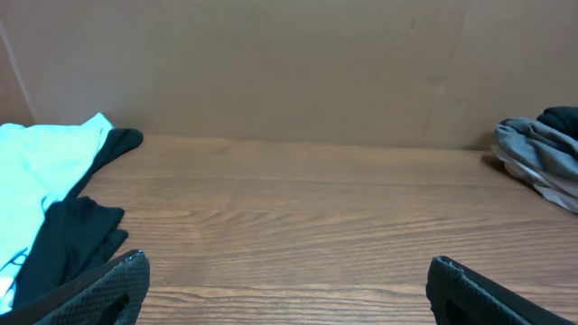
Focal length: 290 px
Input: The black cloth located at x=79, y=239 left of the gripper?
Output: yes
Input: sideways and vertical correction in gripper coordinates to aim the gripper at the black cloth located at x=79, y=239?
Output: left 22 centimeters / down 13 centimeters
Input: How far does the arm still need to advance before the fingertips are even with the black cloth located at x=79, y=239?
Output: ~16 centimeters
